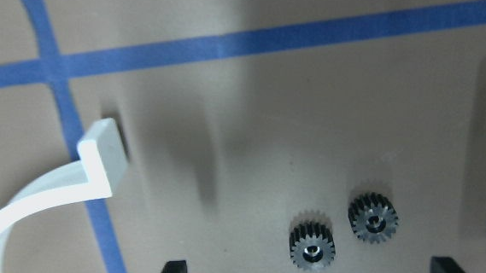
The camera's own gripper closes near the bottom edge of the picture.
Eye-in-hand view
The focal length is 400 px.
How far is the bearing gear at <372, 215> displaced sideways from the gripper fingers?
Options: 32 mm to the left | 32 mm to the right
32 mm to the right
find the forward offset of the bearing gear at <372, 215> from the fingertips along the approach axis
22 mm
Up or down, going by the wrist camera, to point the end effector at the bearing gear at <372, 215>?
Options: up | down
up
